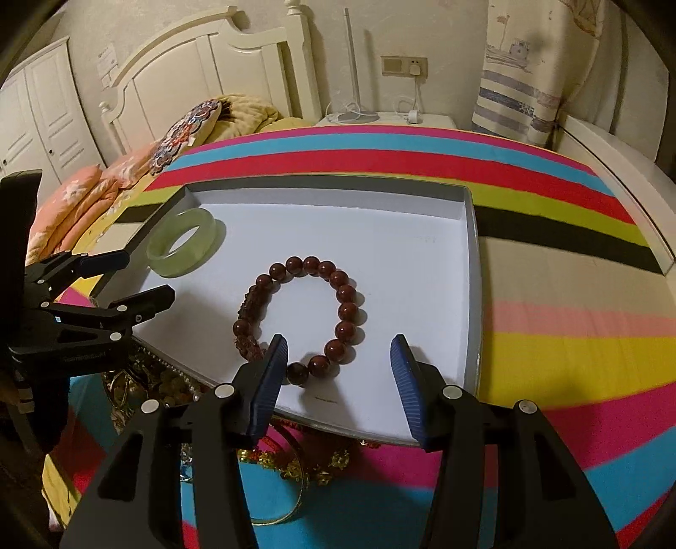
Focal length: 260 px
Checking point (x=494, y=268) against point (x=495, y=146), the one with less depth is point (x=494, y=268).
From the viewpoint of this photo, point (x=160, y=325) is 16.4cm away.
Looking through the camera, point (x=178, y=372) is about 13.1cm away.
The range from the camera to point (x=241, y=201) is 24.3cm.
